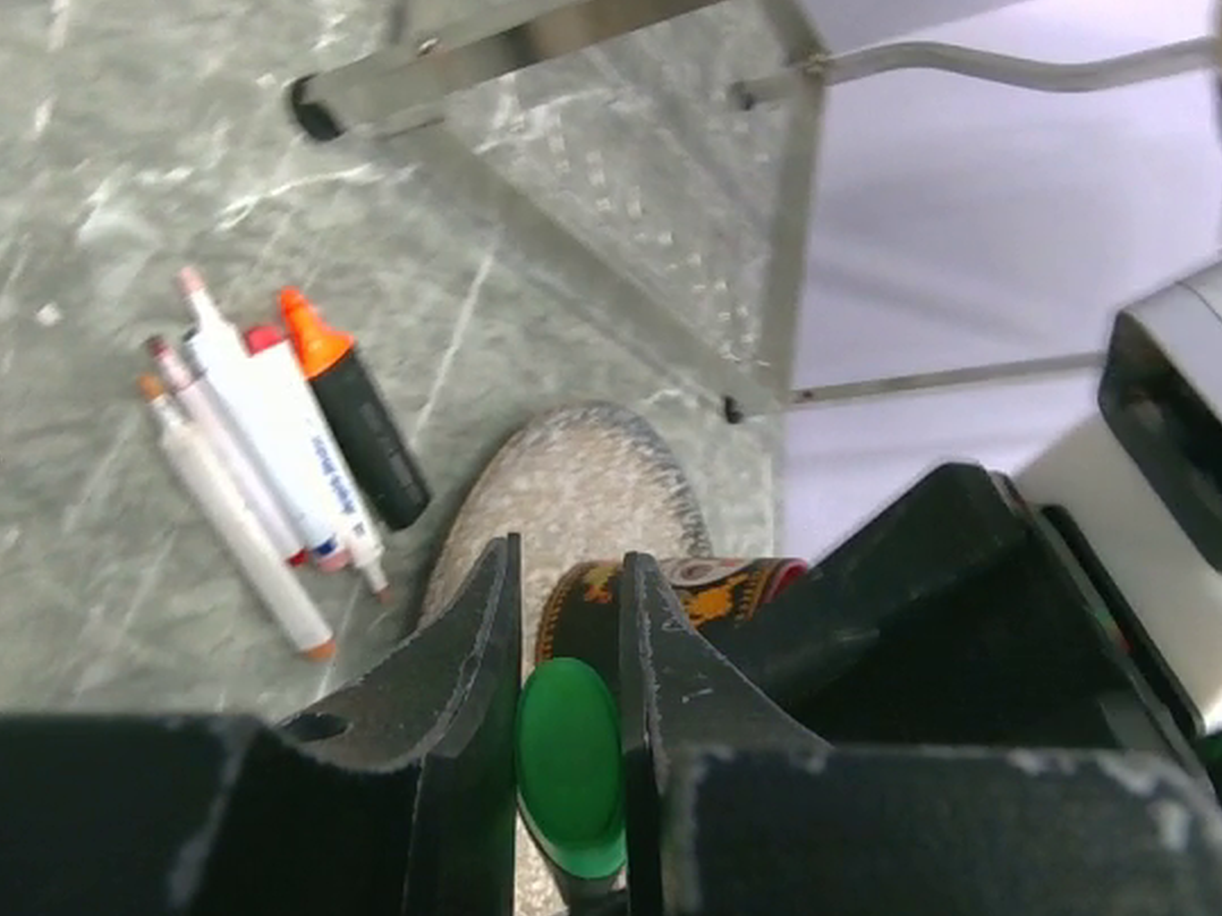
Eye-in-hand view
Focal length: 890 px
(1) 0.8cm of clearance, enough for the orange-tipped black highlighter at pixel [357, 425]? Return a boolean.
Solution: false
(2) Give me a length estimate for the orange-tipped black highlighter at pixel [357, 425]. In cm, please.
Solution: Approximately 9.8cm.
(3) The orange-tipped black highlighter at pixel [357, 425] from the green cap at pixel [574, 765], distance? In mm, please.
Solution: About 233mm.
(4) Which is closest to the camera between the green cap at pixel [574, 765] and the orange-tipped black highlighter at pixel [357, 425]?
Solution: The nearer one is the green cap.
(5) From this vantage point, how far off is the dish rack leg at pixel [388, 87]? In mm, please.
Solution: Around 308mm.
